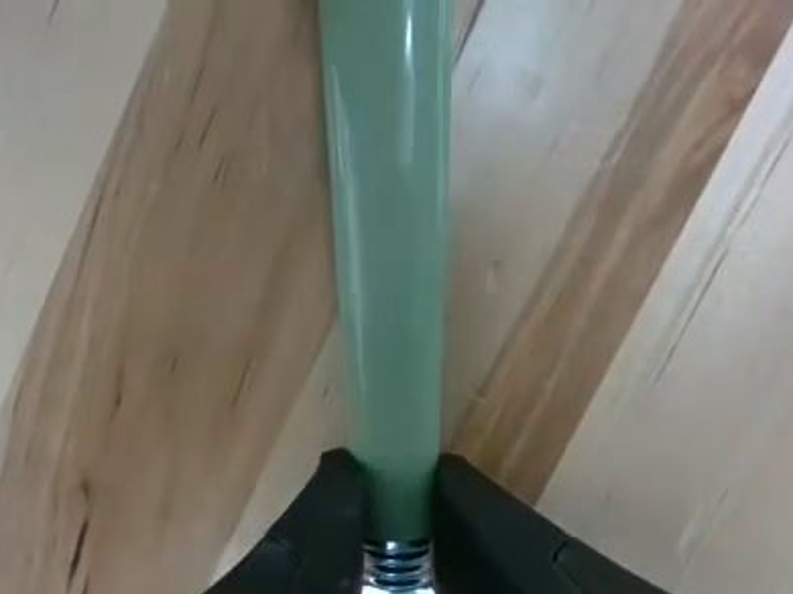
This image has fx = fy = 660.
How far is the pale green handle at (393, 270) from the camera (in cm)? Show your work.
True size: about 1.4 cm
Endpoints: (338, 270), (446, 270)
Apparent size = 446 - 338 = 108 px
Distance = focal length * true size / apparent size = 660 * 1.4 / 108 = 8.6 cm
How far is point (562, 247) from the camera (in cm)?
9.2
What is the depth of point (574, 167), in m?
0.091
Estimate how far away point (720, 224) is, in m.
0.093
